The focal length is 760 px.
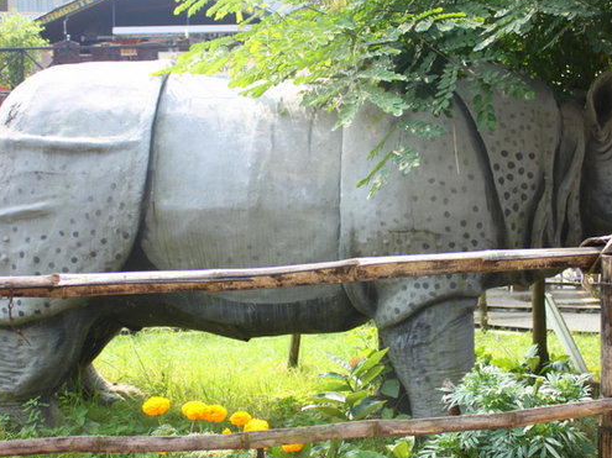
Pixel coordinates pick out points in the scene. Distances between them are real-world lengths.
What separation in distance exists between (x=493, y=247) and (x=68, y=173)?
2075 millimetres

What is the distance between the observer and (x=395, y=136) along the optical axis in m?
3.61

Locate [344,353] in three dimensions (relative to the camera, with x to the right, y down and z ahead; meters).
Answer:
(0.34, 1.10, 6.67)

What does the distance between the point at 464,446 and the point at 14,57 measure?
10.3 metres

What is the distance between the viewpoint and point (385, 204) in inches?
138

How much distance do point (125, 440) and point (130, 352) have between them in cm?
455

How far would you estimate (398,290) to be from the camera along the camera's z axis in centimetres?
353

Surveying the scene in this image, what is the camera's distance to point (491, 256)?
2661 millimetres

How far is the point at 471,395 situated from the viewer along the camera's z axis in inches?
107

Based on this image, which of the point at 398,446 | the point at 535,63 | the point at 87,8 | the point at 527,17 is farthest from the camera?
the point at 87,8

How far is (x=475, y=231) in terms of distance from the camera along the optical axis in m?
3.58

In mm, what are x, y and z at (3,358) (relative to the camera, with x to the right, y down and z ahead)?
(-1500, 645, 3852)

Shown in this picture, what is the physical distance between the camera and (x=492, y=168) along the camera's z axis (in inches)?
143

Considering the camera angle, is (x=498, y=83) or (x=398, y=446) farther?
(x=498, y=83)

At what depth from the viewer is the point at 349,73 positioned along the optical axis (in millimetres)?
3518

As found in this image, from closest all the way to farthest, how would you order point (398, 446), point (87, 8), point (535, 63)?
point (398, 446) → point (535, 63) → point (87, 8)

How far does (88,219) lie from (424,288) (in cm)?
162

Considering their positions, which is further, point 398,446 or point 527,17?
point 527,17

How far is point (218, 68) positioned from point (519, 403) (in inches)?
84.3

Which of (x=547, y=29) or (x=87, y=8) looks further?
(x=87, y=8)

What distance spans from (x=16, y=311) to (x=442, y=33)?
7.91ft

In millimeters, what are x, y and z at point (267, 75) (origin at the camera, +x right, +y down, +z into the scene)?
(-182, -734, 3676)

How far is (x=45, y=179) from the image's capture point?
3.72m
